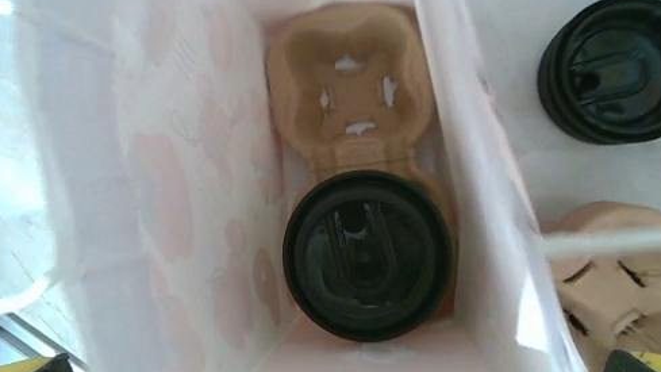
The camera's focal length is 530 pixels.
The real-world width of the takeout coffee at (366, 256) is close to 8.6 cm.
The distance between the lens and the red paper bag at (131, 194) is 19.0 cm.
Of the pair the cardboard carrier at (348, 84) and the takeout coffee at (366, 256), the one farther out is the cardboard carrier.
